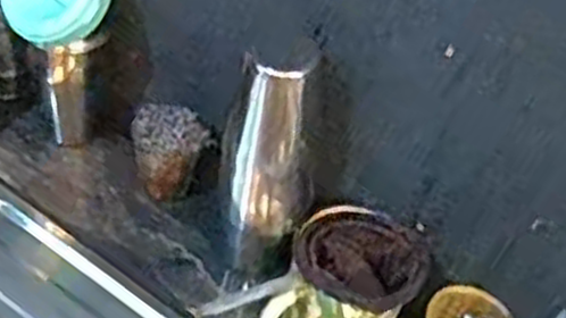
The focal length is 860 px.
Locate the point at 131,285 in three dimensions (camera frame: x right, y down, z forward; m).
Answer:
(-0.146, 0.122, 0.819)

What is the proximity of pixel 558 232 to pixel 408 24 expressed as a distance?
194 mm

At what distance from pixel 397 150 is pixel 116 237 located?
0.980 feet

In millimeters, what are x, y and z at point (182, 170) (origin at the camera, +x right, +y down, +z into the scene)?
(-96, 11, 816)

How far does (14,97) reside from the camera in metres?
0.929

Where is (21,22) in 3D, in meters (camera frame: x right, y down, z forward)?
(-0.237, -0.124, 0.766)

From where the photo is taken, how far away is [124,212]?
0.857 meters

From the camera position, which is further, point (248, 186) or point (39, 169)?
point (39, 169)

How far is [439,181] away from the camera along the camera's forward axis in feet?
2.343

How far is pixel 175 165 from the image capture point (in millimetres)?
811

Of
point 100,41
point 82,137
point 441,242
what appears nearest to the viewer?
point 441,242

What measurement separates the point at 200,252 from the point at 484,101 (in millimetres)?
329

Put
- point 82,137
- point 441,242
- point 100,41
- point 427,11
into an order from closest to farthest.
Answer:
point 427,11 < point 441,242 < point 100,41 < point 82,137

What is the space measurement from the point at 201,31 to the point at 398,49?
0.690 feet

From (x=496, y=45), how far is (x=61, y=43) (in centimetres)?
39.1

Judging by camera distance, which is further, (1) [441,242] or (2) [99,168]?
(2) [99,168]

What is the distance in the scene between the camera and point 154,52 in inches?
32.53

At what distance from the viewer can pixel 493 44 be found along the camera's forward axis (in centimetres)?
62.1

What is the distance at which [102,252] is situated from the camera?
0.835 m

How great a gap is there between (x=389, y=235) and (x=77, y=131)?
355mm

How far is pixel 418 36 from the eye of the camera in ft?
2.120

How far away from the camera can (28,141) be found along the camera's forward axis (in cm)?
87.8
